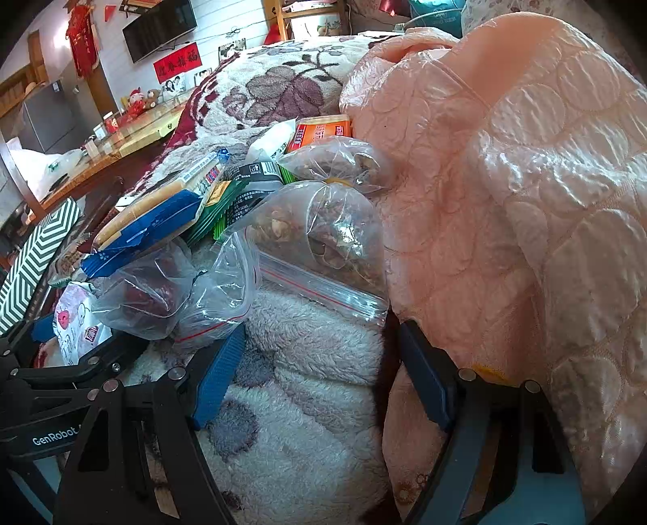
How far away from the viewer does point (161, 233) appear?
0.09 metres

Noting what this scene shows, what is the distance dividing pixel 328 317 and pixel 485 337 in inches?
2.85

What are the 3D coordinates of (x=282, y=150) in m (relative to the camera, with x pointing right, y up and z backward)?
(-0.031, 0.094, -0.189)

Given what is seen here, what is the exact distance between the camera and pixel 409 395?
0.291 ft

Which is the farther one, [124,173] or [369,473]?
[124,173]

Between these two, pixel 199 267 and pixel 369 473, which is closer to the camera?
pixel 369 473

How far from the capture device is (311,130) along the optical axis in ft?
0.72

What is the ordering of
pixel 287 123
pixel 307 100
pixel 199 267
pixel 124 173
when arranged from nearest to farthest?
pixel 199 267 → pixel 287 123 → pixel 307 100 → pixel 124 173

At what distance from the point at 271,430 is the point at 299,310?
0.190ft

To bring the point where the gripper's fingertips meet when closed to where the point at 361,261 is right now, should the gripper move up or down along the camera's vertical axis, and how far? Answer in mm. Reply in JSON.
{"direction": "up", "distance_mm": 38}

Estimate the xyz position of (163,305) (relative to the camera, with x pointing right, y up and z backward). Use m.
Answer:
(-0.067, -0.017, -0.091)

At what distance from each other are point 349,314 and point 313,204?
5.5 centimetres

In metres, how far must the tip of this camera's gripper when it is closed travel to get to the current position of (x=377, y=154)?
0.11

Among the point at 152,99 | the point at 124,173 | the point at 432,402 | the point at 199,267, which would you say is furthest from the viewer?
the point at 152,99

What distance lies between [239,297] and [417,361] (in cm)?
8.3

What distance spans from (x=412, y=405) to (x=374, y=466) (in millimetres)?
32

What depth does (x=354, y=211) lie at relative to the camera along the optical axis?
11.8cm

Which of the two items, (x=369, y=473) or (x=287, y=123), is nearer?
(x=369, y=473)

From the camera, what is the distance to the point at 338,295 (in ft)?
0.39

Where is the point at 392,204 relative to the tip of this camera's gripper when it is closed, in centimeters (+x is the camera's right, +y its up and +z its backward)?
(4.4, 7.3, -1.6)

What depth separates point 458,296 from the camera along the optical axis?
0.11m

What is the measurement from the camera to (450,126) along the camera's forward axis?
11.4 centimetres

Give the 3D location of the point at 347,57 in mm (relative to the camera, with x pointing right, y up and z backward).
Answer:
(45, 335, -297)

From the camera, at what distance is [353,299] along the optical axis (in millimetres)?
118

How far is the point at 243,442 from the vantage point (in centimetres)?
8.3

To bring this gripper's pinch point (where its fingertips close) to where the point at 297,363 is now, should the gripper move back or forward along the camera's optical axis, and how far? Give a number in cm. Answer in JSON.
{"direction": "back", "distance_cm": 2.5}

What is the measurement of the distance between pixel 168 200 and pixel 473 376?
128 mm
